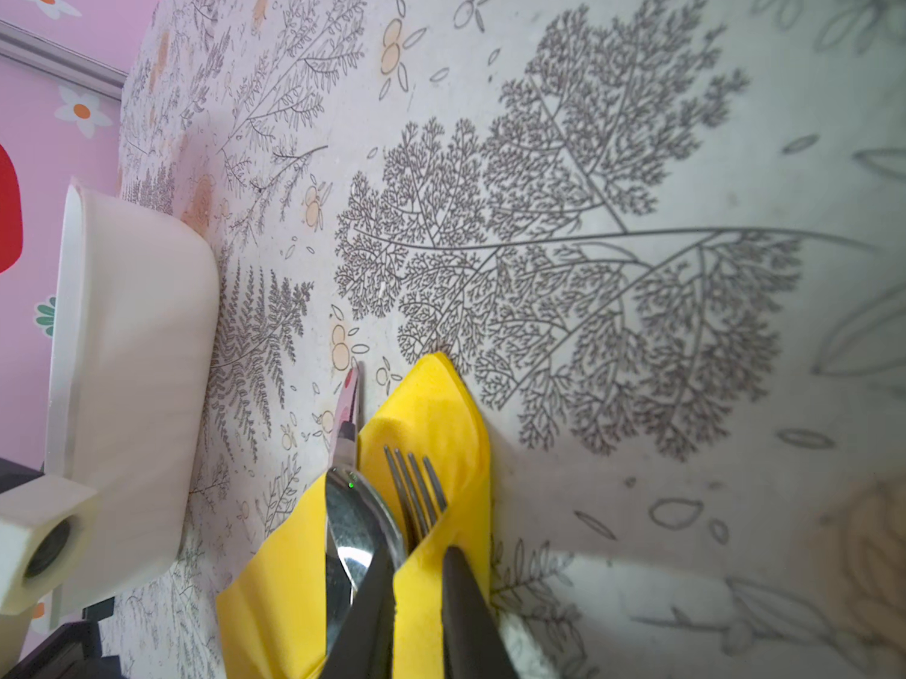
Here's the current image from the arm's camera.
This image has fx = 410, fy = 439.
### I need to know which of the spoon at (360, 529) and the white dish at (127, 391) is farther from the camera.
The white dish

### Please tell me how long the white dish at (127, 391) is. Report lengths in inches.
8.4 inches

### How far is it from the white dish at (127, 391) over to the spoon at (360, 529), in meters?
0.167 meters

